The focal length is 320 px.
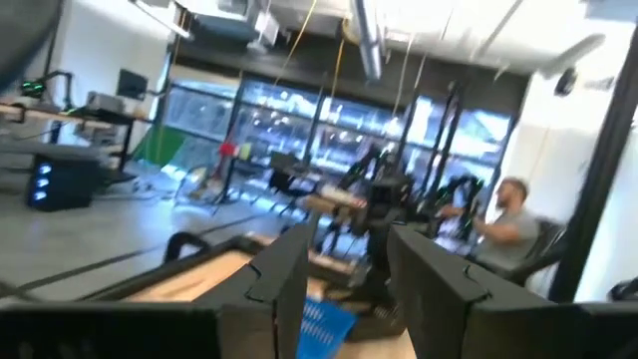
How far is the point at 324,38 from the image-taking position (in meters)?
4.581

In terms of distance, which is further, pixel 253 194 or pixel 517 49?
pixel 253 194

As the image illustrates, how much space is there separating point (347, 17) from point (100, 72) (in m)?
3.291

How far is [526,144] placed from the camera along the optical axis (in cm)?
354.1

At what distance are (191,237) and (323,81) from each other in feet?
13.737

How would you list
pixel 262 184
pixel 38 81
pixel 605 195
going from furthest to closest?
pixel 262 184 > pixel 38 81 > pixel 605 195

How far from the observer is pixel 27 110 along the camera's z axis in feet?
9.228

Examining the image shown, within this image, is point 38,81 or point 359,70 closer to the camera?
point 38,81

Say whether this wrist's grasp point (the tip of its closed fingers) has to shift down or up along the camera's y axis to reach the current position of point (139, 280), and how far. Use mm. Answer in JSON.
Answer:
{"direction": "down", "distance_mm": 139}

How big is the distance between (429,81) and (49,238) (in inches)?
168.66

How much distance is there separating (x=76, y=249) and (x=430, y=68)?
4229 millimetres

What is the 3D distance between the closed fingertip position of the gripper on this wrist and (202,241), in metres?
0.668

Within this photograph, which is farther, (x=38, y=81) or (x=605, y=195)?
(x=38, y=81)

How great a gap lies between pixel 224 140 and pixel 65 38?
87.22 inches

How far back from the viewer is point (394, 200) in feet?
2.028

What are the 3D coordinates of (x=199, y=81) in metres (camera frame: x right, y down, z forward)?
(-1.904, -1.590, 5.052)

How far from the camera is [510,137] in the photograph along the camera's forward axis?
3732mm

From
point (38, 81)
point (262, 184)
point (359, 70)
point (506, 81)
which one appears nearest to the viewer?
point (38, 81)

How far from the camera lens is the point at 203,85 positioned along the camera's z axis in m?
5.040

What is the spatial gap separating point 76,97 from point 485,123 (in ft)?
16.727

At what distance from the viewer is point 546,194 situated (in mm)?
3289

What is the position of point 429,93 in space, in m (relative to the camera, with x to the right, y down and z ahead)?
(1.409, -1.164, 4.199)

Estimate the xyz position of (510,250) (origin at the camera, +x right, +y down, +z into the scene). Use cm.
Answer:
(120.9, 43.5, 204.1)

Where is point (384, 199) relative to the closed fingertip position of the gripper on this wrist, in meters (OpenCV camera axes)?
(0.111, 0.014, 0.513)

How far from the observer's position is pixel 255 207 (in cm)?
515.3

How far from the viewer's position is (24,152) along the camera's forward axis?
2.821 metres

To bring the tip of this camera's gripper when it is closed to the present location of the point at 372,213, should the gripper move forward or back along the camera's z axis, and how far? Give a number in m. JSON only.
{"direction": "forward", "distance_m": 0.500}
